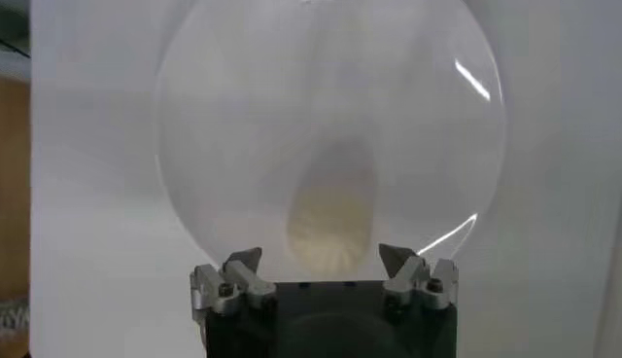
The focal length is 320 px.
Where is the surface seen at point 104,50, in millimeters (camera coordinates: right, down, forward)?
(-183, -118, 278)

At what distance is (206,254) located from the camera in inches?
11.47

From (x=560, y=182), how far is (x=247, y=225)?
1.078ft

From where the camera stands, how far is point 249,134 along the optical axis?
295 mm

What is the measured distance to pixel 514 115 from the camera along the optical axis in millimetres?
323

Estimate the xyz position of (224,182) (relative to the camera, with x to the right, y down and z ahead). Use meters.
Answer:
(-0.082, -0.002, 0.295)

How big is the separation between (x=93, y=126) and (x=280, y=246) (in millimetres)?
200

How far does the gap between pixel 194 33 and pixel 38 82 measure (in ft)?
0.477

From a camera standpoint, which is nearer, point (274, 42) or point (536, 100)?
point (274, 42)

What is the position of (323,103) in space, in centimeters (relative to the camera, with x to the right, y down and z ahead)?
(0.9, -7.6, 30.0)

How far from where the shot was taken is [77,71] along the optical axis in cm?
27.8

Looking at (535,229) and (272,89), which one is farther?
(535,229)

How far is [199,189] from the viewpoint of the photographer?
0.946ft

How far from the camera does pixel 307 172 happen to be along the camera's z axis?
30.6cm

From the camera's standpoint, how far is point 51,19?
10.69 inches

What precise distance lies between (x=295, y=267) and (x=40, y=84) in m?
0.278

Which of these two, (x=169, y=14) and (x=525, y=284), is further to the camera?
(x=525, y=284)

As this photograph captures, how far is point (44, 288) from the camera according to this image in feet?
0.956

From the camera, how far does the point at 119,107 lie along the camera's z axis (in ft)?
0.932

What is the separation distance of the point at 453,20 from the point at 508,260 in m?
0.246

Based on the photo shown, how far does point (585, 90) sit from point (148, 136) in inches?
17.22
